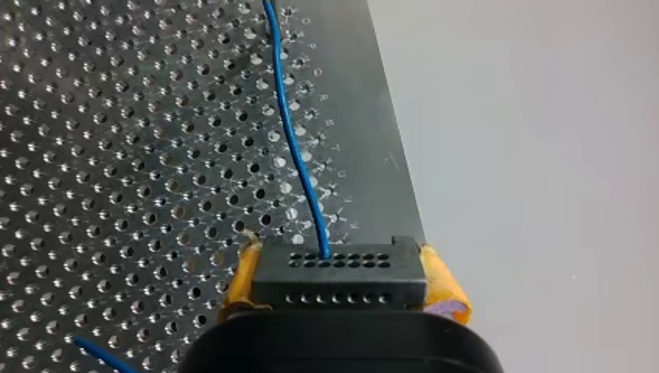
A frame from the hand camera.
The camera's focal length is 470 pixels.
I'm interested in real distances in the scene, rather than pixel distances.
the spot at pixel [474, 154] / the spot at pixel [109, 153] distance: 27 cm
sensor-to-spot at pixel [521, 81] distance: 36 cm
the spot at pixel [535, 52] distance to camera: 37 cm
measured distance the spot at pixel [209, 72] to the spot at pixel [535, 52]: 25 cm
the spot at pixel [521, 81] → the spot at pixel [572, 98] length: 4 cm
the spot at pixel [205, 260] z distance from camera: 34 cm
